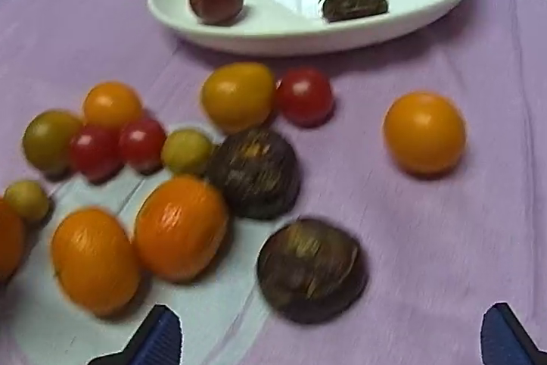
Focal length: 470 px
Q: For the red tomato seen at column 302, row 93 and the dark brown fruit seen at column 311, row 267, which is farther from the camera? Answer in a sentence.
A: The red tomato sits farther back.
Q: The red tomato seen at column 302, row 93 width? A rough figure will do. Tell me briefly.
A: The red tomato seen at column 302, row 93: about 31 mm.
Q: 52 mm wide hole, the dark brown fruit seen at column 311, row 267 pass or not
A: yes
